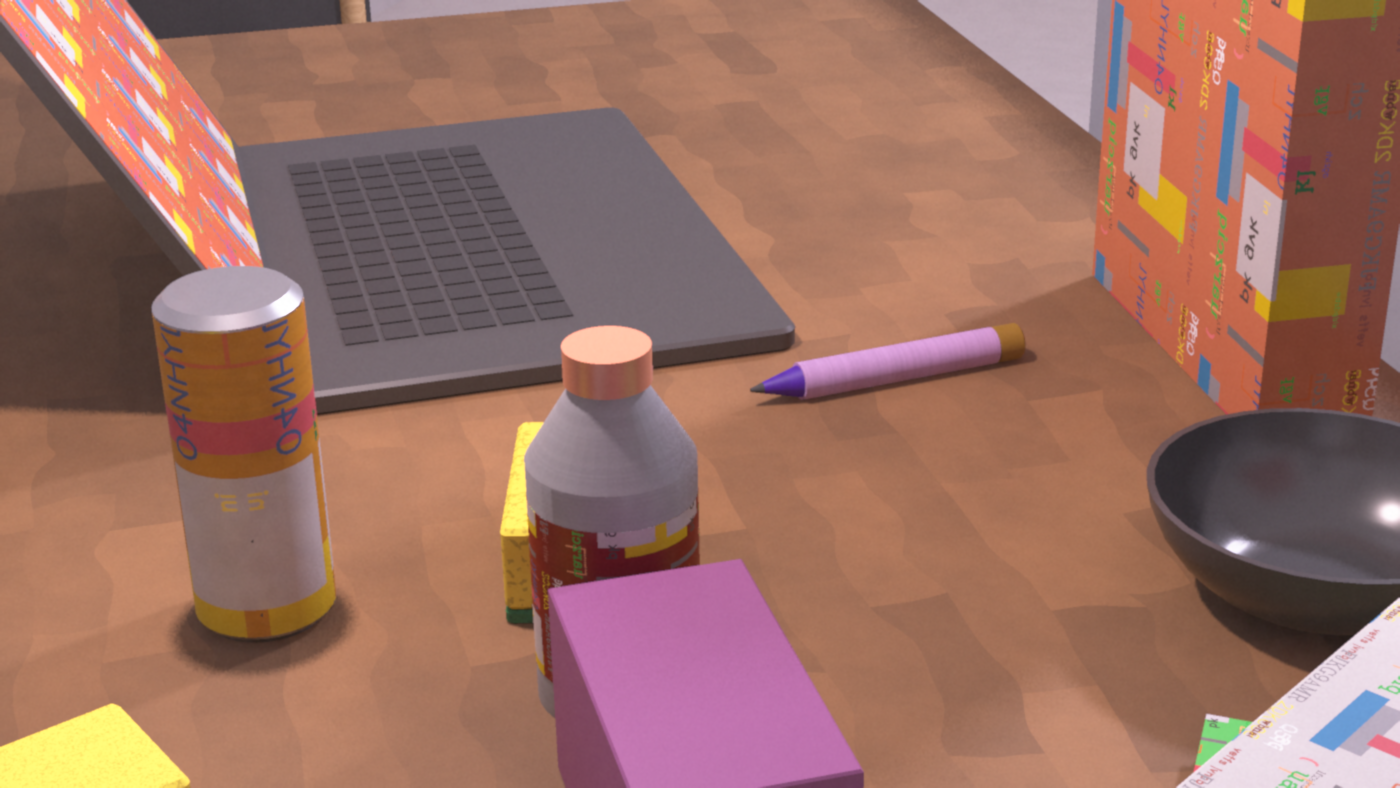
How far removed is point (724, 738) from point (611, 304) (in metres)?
0.455

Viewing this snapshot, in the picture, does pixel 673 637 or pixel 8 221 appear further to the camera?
pixel 8 221

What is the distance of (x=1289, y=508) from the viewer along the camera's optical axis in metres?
0.832

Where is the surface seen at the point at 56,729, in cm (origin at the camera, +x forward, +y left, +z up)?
(66.1, 20.6, -10.7)

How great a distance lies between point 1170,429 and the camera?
3.013 feet

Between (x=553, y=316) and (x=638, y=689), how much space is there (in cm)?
41.4

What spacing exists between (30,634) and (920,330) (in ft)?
1.471

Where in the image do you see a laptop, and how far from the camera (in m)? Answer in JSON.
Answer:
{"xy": [405, 222], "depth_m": 1.124}

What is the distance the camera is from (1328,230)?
34.01 inches

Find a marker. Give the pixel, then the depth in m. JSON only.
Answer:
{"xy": [897, 362], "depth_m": 0.955}

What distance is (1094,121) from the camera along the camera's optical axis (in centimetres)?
171.0

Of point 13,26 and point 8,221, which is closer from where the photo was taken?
point 13,26

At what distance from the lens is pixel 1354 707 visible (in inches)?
17.57

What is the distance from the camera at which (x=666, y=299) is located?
40.43 inches

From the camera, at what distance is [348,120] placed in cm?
132.2

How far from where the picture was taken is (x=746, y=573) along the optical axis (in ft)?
2.217

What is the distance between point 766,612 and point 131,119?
46.5 centimetres

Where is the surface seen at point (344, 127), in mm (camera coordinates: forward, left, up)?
(1310, 225, 169)

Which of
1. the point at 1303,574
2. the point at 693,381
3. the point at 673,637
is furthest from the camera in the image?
the point at 693,381
